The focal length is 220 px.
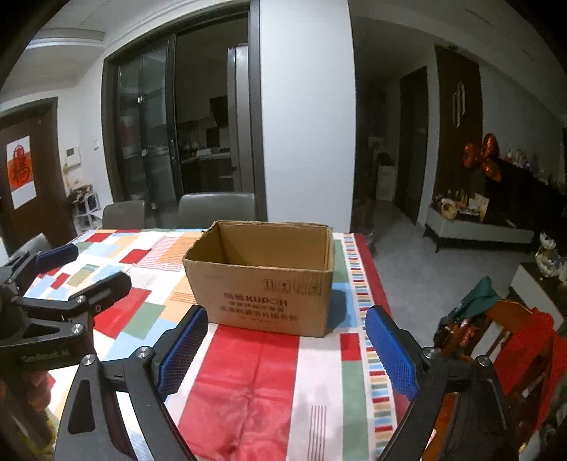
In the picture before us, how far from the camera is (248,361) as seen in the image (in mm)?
317

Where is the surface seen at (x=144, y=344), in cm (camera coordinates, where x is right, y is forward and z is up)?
(-27.6, 32.6, -19.3)

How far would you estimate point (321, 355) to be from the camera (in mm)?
326

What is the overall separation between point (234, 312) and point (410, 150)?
3.192m

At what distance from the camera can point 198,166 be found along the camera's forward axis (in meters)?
3.318

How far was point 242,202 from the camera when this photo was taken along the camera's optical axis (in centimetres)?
80.2

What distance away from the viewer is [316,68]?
101.9 centimetres

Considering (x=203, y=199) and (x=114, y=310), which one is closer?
(x=114, y=310)

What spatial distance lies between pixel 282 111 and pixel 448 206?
1.771m

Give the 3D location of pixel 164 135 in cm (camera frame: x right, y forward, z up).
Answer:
(-98.0, 140.1, 87.7)

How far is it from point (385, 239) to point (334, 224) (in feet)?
3.148

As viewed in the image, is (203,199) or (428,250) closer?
(203,199)

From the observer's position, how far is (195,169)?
3321 millimetres

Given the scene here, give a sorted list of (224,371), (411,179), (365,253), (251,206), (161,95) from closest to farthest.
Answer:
(224,371) → (365,253) → (251,206) → (161,95) → (411,179)

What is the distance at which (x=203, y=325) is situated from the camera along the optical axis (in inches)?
4.33

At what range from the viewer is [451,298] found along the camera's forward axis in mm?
1307

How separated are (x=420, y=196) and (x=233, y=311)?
2.753 metres
